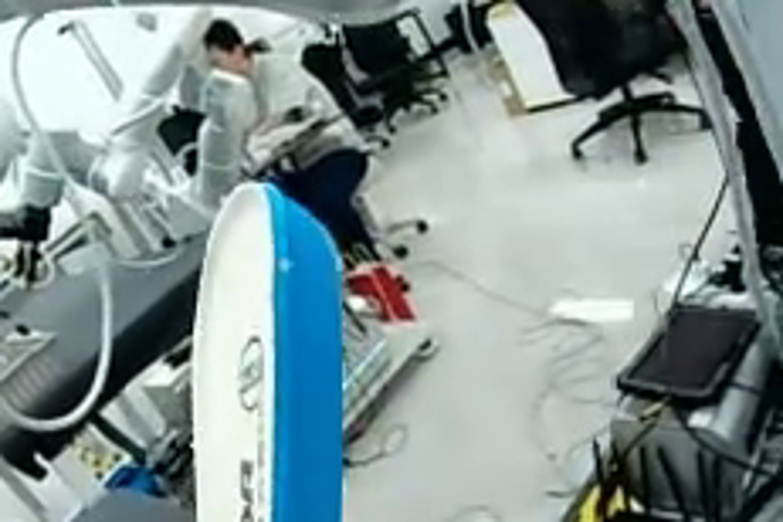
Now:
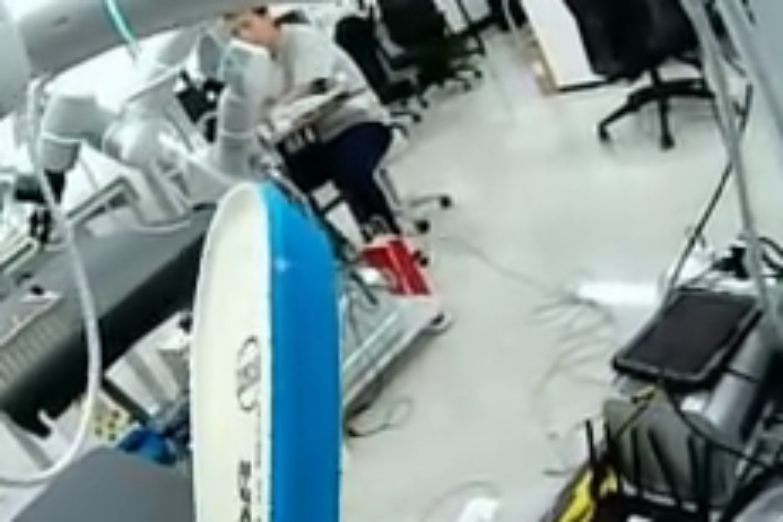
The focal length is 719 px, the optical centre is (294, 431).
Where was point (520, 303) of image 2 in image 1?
[507, 325]
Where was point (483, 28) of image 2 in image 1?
[445, 51]
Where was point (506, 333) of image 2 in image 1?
[496, 356]
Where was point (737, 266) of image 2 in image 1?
[732, 279]
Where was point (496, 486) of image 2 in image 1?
[498, 510]
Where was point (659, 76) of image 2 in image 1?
[630, 92]
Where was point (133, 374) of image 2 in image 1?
[122, 413]
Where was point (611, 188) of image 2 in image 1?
[589, 206]
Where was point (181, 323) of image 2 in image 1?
[168, 359]
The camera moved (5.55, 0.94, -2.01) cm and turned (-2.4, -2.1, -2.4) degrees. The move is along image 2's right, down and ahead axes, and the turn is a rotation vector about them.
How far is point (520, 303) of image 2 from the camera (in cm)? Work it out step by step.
In image 1: (507, 325)
Lens distortion: too large to triangulate
Estimated depth ≈ 218.0 cm
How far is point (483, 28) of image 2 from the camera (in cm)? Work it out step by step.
In image 1: (445, 51)
Lens distortion: too large to triangulate
Estimated depth ≈ 510.2 cm
